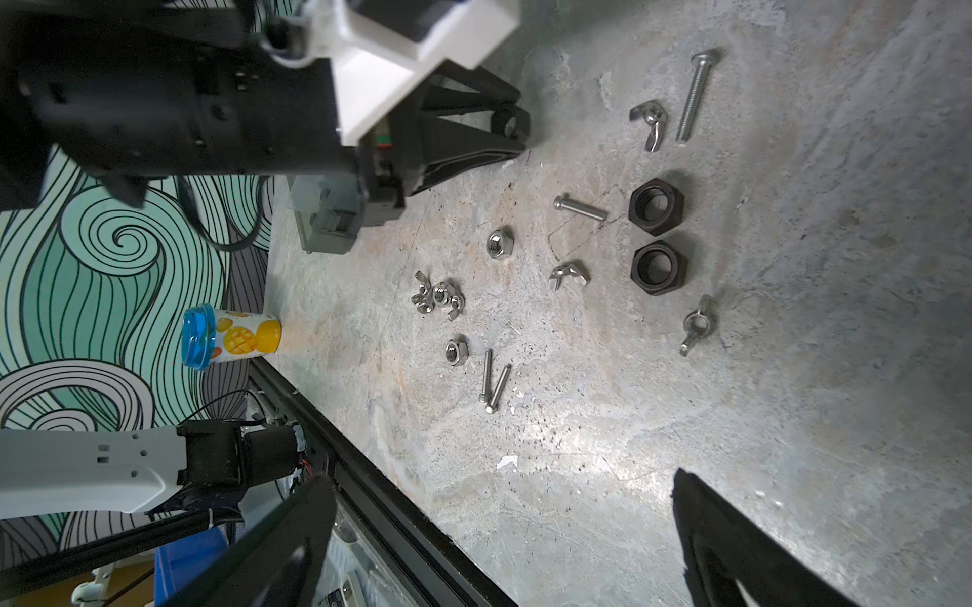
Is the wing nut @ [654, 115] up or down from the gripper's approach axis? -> Go up.
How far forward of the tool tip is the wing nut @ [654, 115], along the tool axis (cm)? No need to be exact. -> Something like 14 cm.
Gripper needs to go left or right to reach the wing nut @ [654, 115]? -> The answer is right.
